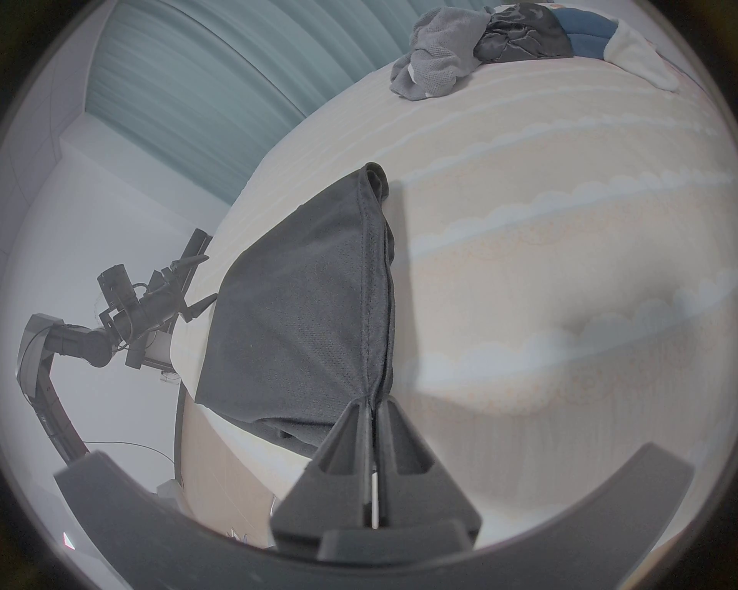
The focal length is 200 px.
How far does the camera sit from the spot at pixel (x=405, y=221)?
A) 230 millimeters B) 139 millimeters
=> B) 139 millimeters
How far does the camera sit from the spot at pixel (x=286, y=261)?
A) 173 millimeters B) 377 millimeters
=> A) 173 millimeters
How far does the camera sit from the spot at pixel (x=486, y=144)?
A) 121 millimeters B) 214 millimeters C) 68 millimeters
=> A) 121 millimeters
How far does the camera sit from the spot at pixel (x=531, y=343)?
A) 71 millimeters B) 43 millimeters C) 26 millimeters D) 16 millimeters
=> A) 71 millimeters
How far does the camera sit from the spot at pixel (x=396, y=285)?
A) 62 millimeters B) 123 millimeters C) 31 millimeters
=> B) 123 millimeters
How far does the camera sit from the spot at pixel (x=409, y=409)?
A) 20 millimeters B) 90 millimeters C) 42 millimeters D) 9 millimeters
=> B) 90 millimeters
